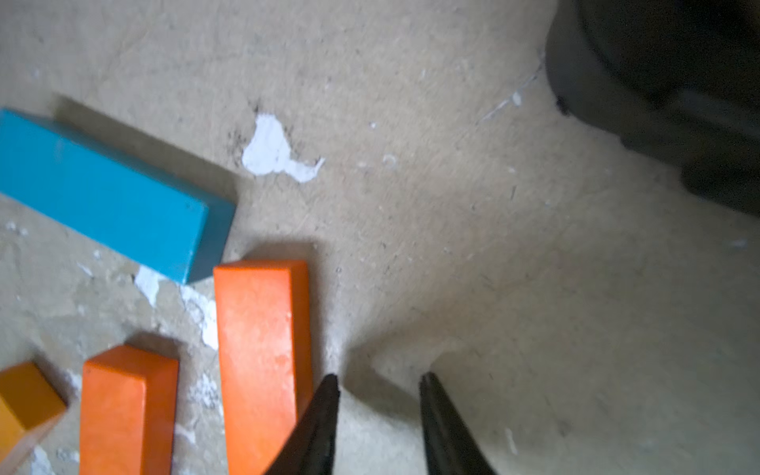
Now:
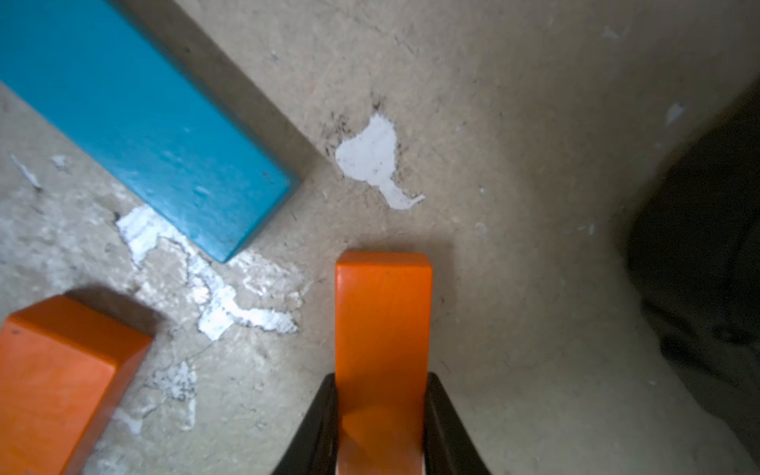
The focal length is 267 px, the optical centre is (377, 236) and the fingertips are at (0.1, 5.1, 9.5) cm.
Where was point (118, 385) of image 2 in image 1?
[161, 401]
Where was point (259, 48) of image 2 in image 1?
[169, 119]
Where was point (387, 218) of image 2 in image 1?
[301, 192]
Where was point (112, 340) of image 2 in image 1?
[147, 365]
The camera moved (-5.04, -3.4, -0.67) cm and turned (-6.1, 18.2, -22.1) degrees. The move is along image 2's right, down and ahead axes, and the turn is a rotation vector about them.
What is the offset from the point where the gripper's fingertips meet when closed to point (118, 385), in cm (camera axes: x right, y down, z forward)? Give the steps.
In image 1: (161, 401)
Lens distortion: small
Corrected for the turn = (161, 401) rotated by (6.1, -18.2, 22.1) degrees = (-87, 282)
Parallax in x = -87 − 118 = -205 px
Pixels from centre = -87 − 377 = -464 px
Depth = (focal length × move right − pixels from centre × move ahead) / parallax = (267 × (-5.04) − (-464) × (-0.67)) / (-205) = (-1345.68 − 310.88) / (-205) = -1656.56 / (-205) = 8.1 cm
Right of the camera ≈ -7.9 cm
Down from the camera ≈ 4.2 cm
From the fingertips = (right, down, depth) − fingertips = (-7.9, 4.2, 8.1) − (0.1, 5.1, 9.5) = (-8.0, -0.9, -1.4) cm
Between the fingers? no
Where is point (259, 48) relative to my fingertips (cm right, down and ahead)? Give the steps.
In image 1: (169, 119)
Lens distortion: small
Corrected for the turn = (169, 119) rotated by (6.1, -18.2, 22.1) degrees = (61, -97)
Parallax in x = 61 − 259 = -198 px
Pixels from centre = 61 − 377 = -316 px
Depth = (focal length × move right − pixels from centre × move ahead) / parallax = (267 × (-5.04) − (-316) × (-0.67)) / (-198) = (-1345.68 − 211.72) / (-198) = -1557.4 / (-198) = 7.9 cm
Right of the camera ≈ -3.5 cm
Down from the camera ≈ -5.2 cm
From the fingertips = (right, down, depth) − fingertips = (-3.5, -5.2, 7.9) − (0.1, 5.1, 9.5) = (-3.6, -10.3, -1.6) cm
Between the fingers? no
